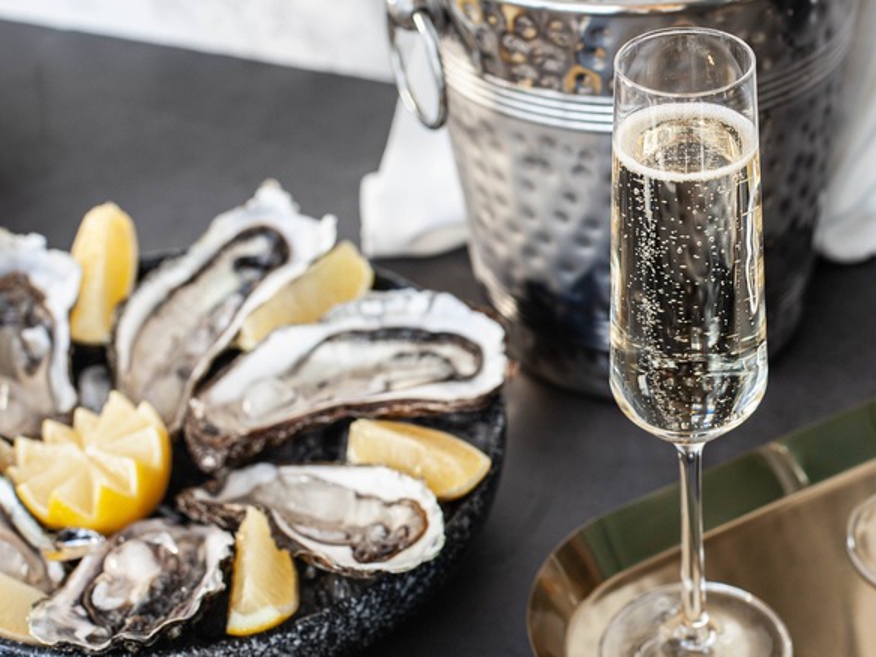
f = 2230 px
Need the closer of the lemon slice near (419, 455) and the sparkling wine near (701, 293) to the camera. The sparkling wine is closer to the camera.
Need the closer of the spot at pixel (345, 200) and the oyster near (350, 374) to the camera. The oyster near (350, 374) is closer to the camera.
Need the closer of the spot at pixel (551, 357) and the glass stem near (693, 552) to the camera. The glass stem near (693, 552) is closer to the camera.
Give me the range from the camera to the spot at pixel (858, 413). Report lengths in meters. It's 0.854 meters away.
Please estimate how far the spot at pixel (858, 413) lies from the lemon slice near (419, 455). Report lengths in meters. Just about 0.178 meters.
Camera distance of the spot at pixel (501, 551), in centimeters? Estimated at 82.0 centimeters.
